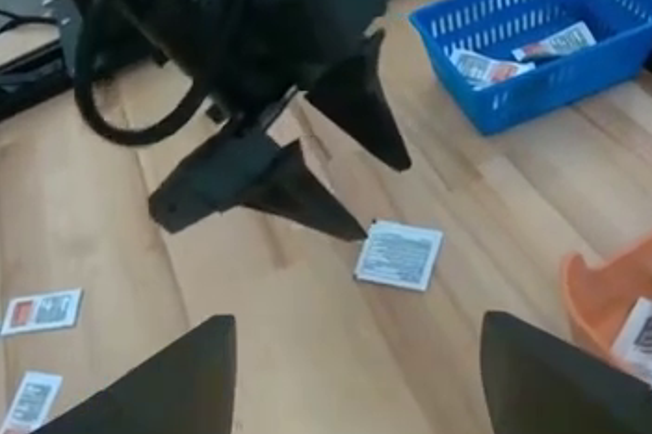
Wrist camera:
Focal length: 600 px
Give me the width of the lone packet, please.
about 5.0 centimeters
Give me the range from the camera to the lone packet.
about 40.4 centimeters
